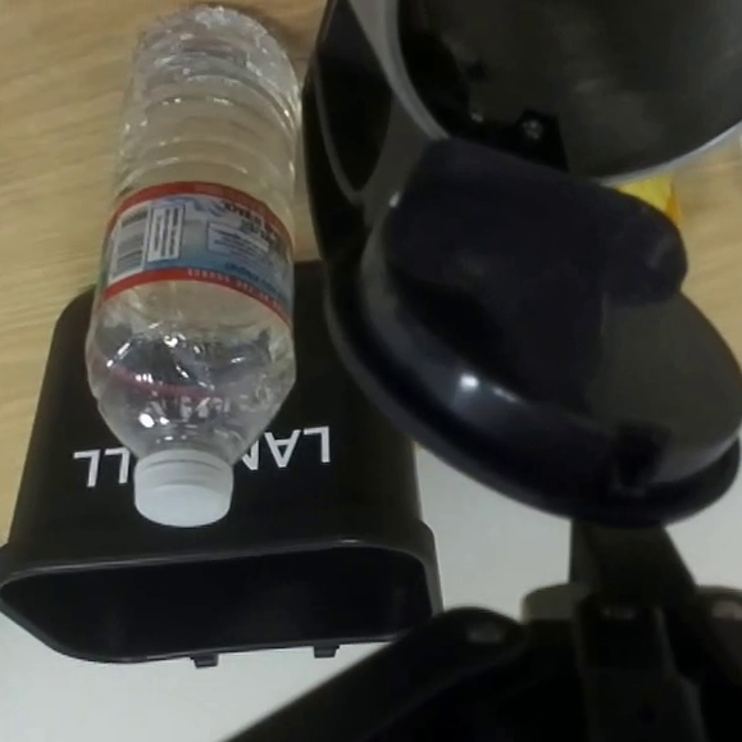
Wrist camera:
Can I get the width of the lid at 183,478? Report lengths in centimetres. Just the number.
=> 2.8
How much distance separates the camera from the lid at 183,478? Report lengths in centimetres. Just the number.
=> 27.9
